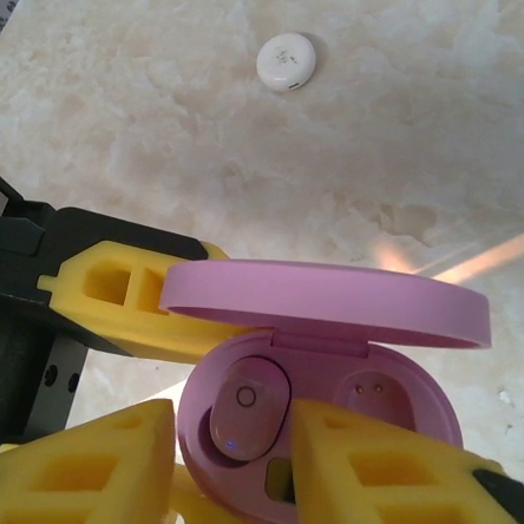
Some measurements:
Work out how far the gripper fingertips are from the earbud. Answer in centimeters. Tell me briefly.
The Euclidean distance from the gripper fingertips to the earbud is 0.6 cm.

